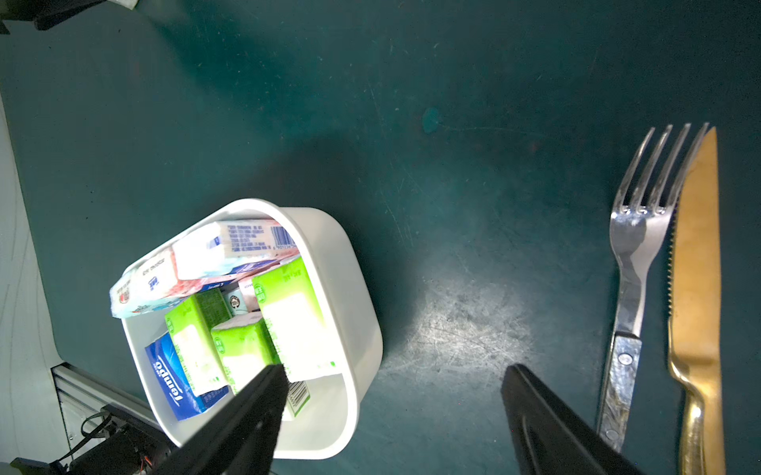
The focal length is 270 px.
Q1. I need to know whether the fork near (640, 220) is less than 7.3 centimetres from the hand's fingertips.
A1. No.

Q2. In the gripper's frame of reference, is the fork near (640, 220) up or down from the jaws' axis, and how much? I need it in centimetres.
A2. up by 2.9

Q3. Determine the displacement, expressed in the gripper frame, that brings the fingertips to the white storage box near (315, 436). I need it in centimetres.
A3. left by 5.2, down by 11.2, forward by 4.5

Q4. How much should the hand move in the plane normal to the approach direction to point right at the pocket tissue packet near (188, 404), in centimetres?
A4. left by 18.2, down by 15.0

